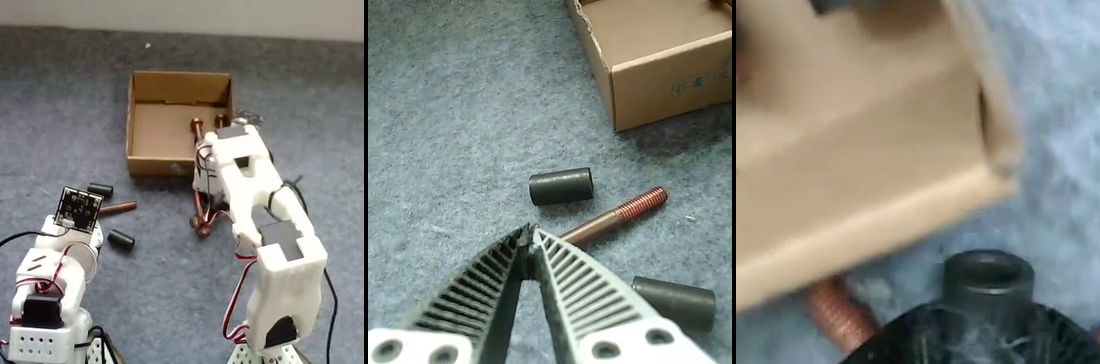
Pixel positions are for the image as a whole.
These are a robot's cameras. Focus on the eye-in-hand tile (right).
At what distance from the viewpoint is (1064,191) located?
0.355 ft

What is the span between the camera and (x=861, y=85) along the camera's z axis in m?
0.103

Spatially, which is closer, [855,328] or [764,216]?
[764,216]

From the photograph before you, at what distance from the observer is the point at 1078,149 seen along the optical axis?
104 millimetres

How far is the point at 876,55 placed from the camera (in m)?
0.101

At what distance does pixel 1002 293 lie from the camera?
0.332 ft

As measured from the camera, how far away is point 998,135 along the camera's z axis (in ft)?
0.185

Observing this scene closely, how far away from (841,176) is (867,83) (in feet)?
0.107

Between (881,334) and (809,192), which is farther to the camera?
(881,334)

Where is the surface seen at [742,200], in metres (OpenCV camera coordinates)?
(-0.025, 0.003, 0.089)

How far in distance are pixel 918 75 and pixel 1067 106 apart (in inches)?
1.08

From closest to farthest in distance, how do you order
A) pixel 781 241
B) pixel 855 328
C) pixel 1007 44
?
pixel 781 241 → pixel 1007 44 → pixel 855 328

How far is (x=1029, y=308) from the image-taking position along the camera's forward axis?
0.106 metres

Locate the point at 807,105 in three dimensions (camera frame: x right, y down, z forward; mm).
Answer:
(-19, -13, 106)

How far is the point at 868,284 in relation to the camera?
121mm

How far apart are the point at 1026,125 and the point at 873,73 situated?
2.9cm
